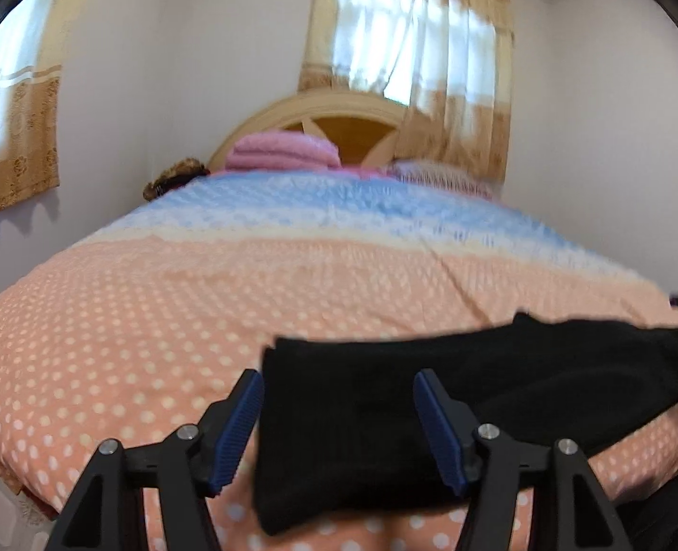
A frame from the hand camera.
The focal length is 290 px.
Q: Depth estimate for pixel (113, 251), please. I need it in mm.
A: Pixel (113, 251) sits about 374 mm away.
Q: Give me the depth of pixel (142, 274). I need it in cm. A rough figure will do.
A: 31 cm or so.
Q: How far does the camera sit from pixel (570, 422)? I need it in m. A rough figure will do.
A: Around 0.14 m.
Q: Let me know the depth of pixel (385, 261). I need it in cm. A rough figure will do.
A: Roughly 42 cm from the viewpoint.
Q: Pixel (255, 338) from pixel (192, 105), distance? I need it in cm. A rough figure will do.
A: Around 210 cm.
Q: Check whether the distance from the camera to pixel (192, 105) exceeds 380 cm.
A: No.
